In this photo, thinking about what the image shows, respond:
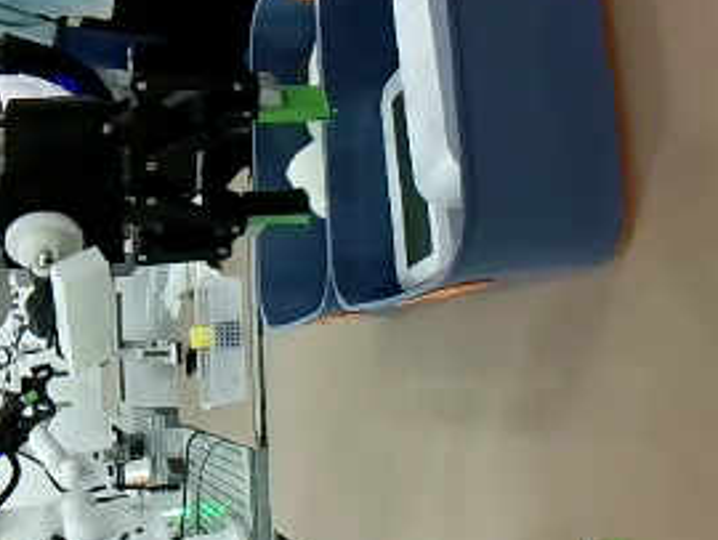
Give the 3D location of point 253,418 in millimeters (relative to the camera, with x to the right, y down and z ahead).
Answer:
(-211, 302, 1931)

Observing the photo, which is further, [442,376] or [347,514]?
[347,514]

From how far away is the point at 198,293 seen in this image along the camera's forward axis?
233.0 centimetres

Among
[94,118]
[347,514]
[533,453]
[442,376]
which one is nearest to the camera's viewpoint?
[94,118]

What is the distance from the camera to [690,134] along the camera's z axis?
0.411 metres

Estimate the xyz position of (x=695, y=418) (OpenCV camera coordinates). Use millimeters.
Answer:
(150, 65, 408)

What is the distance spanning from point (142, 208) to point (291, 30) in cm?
36.4

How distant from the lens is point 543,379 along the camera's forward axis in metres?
0.542

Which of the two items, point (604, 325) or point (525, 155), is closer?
point (525, 155)

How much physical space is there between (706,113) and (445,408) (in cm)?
33.3

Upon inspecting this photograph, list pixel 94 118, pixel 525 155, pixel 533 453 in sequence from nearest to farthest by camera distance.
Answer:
pixel 525 155 < pixel 94 118 < pixel 533 453

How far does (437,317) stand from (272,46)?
0.939 ft

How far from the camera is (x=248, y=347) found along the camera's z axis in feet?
6.436

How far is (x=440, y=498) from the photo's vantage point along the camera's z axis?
0.679 m

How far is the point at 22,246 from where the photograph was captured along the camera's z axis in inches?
17.40

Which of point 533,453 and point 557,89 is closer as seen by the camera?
point 557,89

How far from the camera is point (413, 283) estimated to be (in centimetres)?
52.5

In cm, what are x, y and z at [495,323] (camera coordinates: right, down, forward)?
(8.6, 3.3, 59.8)

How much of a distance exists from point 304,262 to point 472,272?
1.199 feet

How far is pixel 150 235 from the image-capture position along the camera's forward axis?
1.671ft

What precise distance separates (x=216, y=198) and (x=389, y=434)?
321 mm

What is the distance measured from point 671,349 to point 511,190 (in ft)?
0.340

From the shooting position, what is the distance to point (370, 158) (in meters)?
0.610
